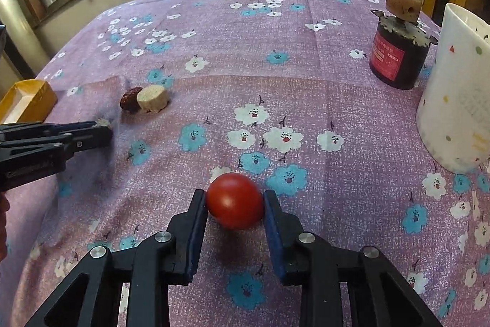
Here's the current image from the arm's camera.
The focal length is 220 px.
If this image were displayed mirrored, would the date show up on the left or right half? right
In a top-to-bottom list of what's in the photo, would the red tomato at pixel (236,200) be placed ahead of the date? no
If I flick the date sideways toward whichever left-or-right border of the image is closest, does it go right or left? left
